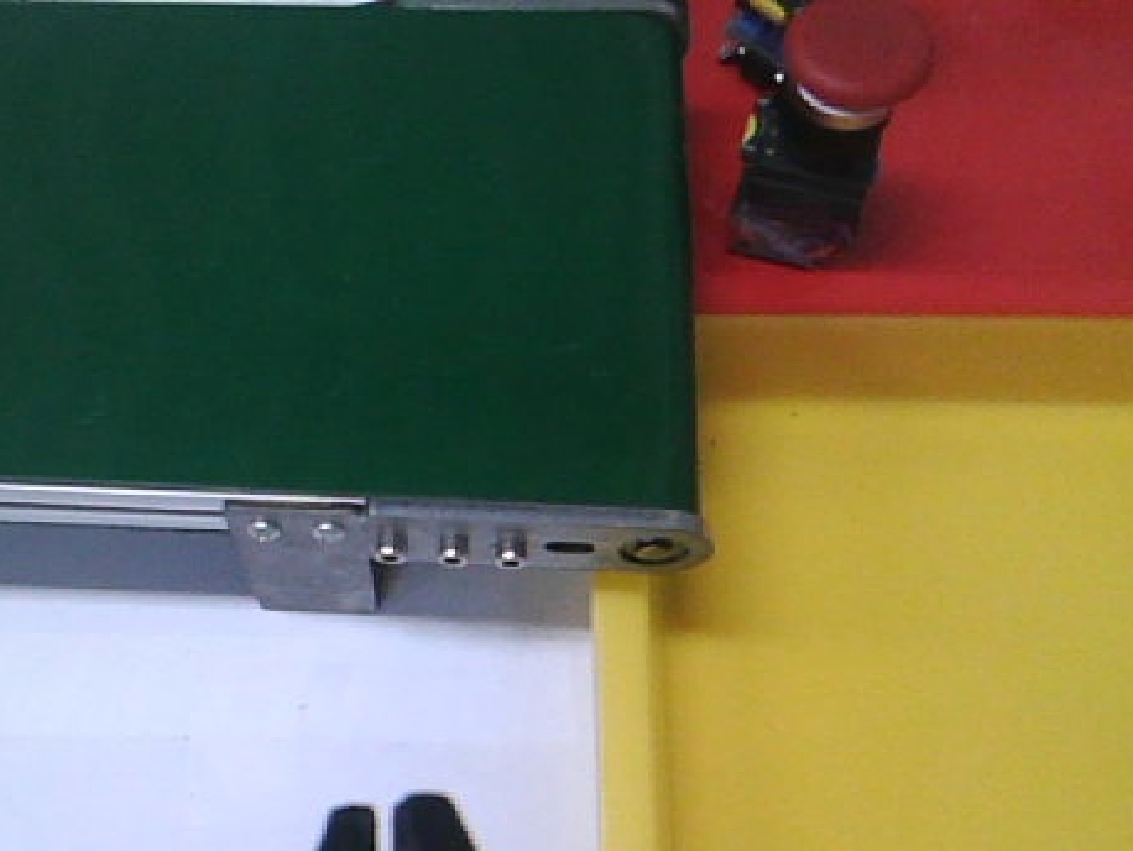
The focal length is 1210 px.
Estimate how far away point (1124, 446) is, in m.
0.357
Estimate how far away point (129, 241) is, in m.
0.318
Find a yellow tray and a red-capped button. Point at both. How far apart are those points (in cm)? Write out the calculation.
Yellow tray: at (891, 728), depth ≈ 32.8 cm
Red-capped button: at (859, 55), depth ≈ 31.6 cm
Offset in the image plane ≈ 17.6 cm
Depth offset = 32.8 − 31.6 = 1.2 cm
Total distance = √(offset in the image plane² + depth offset²) = √(17.6² + 1.2²) = 17.6 cm
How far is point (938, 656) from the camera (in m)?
0.335
